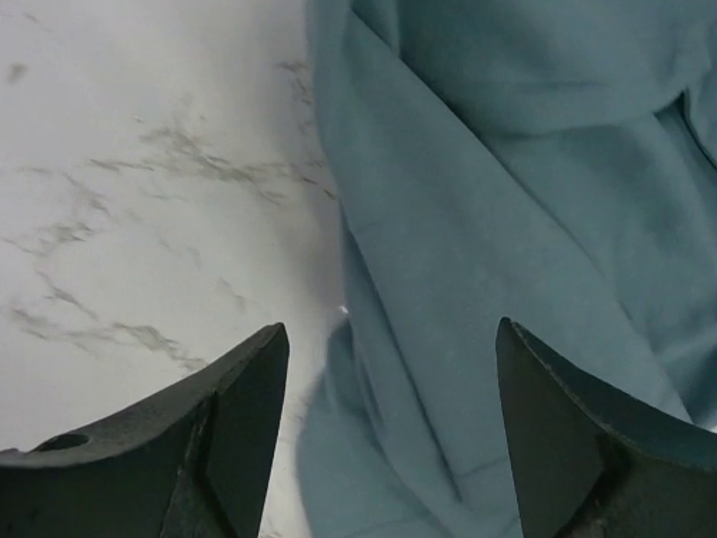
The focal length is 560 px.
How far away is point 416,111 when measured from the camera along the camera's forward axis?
0.724 ft

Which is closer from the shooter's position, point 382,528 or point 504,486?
point 504,486

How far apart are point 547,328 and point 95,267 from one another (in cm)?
22.2

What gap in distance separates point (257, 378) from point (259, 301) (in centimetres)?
16.9

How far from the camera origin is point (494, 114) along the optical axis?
0.231 meters

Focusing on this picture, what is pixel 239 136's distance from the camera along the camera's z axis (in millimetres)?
276

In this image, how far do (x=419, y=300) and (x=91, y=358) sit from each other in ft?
0.578

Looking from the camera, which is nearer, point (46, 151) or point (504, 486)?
point (504, 486)

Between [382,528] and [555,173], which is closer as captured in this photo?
[555,173]

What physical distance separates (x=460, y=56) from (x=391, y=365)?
0.137 meters

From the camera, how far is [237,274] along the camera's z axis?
285 mm

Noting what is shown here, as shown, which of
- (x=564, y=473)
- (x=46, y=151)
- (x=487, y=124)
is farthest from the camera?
(x=46, y=151)

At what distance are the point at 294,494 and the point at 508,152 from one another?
0.208 metres

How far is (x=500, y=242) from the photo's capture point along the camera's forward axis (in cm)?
23.2

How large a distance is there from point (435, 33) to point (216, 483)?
0.639 feet

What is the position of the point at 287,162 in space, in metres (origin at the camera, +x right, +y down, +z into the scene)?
(-0.034, -0.052, 0.276)

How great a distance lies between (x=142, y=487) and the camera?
0.221 feet

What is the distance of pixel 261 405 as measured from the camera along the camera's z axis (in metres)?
0.123

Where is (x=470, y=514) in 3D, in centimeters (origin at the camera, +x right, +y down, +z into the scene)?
(5.5, 12.0, 26.7)

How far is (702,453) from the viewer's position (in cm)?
6.4

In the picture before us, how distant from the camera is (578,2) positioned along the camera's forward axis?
0.215 meters

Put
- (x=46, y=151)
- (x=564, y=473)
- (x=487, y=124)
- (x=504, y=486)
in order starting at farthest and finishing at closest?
(x=46, y=151) → (x=504, y=486) → (x=487, y=124) → (x=564, y=473)

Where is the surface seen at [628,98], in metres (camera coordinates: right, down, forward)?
(0.109, -0.069, 0.217)
